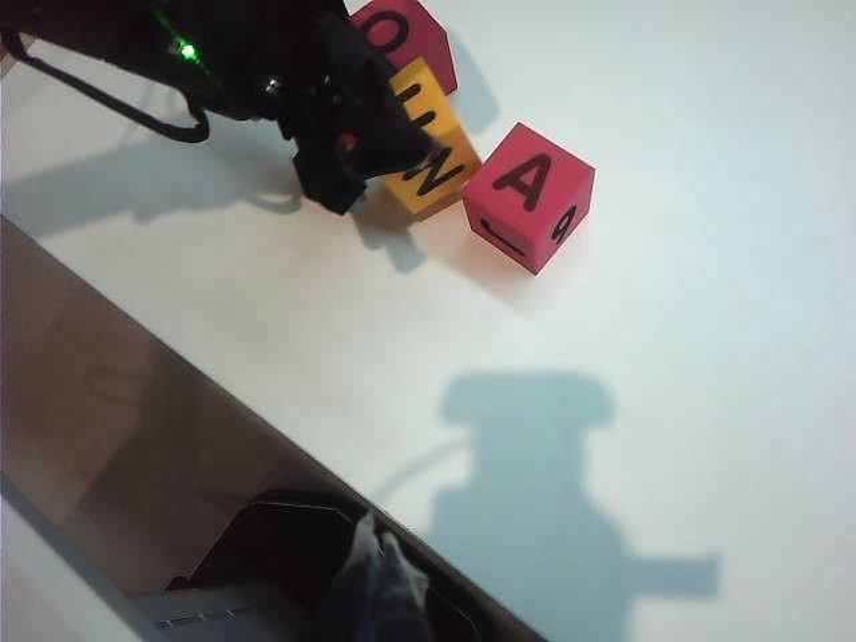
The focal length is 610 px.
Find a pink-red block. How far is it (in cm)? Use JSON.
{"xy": [527, 197], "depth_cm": 31.5}
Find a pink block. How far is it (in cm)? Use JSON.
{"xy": [399, 27], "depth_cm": 35.7}
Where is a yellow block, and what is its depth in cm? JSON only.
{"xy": [456, 161], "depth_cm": 33.5}
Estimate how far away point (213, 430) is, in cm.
118.7
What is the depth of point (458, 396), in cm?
34.5
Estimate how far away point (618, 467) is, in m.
0.321
